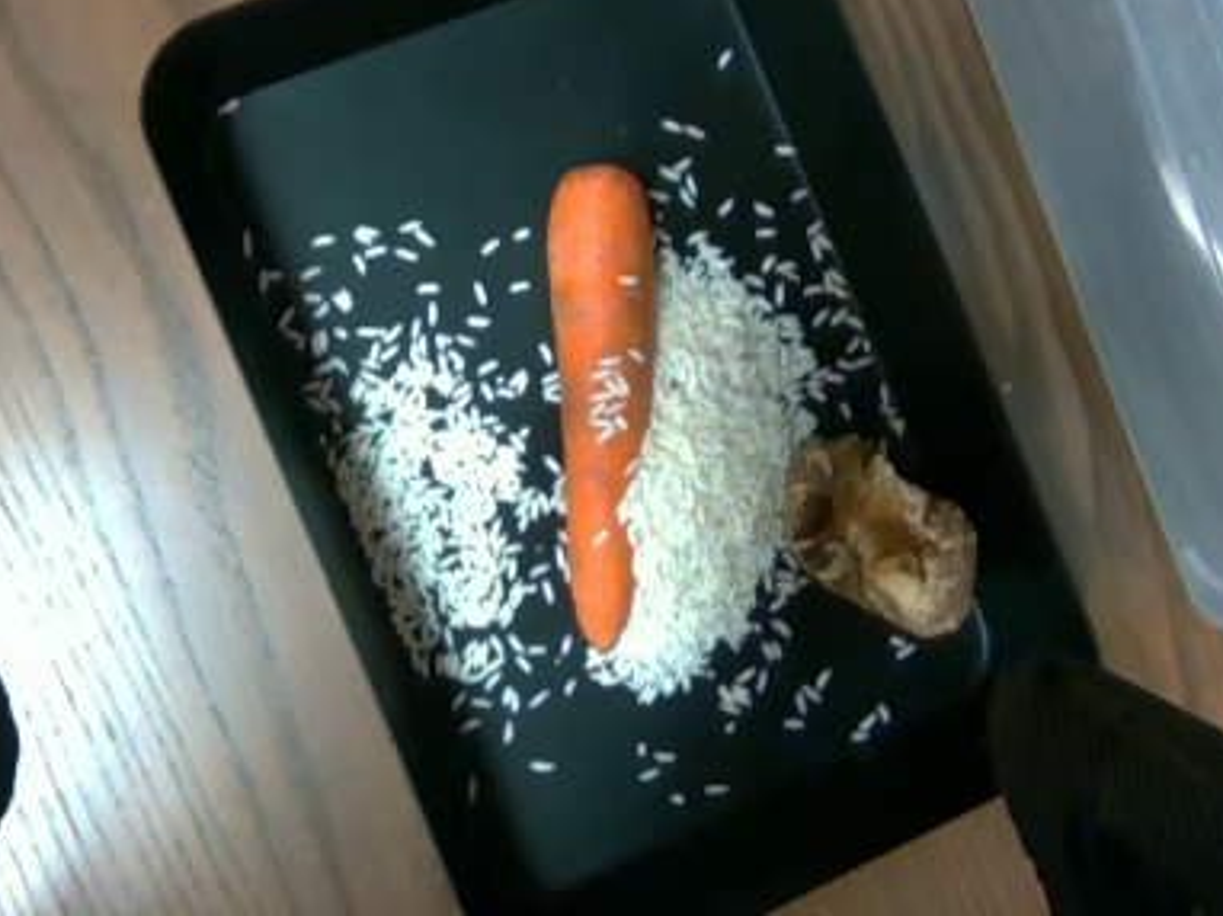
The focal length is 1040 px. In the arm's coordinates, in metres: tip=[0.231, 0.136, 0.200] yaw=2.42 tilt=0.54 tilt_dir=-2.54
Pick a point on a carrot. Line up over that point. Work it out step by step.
Carrot: at (603, 232)
Going straight down, the gripper lands at: (395, 503)
Error right in the image: about 0.054 m
Error up in the image: about 0.077 m
Image right, in the arm's axes = (cos(yaw), sin(yaw)) = (cos(2.42), sin(2.42)) = (-0.751, 0.661)
Image up, in the arm's axes = (-sin(yaw), cos(yaw)) = (-0.661, -0.751)
Move = error right * image right + error up * image up = 0.054 * (-0.751, 0.661) + 0.077 * (-0.661, -0.751) = (-0.091, -0.022) m
New position = tip + move = (0.231, 0.136) + (-0.091, -0.022) = (0.140, 0.114) m
Distance to move = sqrt((-0.091)^2 + (-0.022)^2) = 0.094 m
Lined up already (within 0.02 m)? 0.094 >= 0.02, so no
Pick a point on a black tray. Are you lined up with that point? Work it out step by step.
Black tray: at (488, 62)
Going straight down, the gripper lands at: (395, 503)
Error right in the image: about 0.025 m
Error up in the image: about 0.131 m
Image right, in the arm's axes = (cos(yaw), sin(yaw)) = (cos(2.42), sin(2.42)) = (-0.751, 0.661)
Image up, in the arm's axes = (-sin(yaw), cos(yaw)) = (-0.661, -0.751)
Move = error right * image right + error up * image up = 0.025 * (-0.751, 0.661) + 0.131 * (-0.661, -0.751) = (-0.105, -0.082) m
New position = tip + move = (0.231, 0.136) + (-0.105, -0.082) = (0.126, 0.054) m
Distance to move = sqrt((-0.105)^2 + (-0.082)^2) = 0.133 m
Lined up (within 0.02 m)? 0.133 >= 0.02, so no
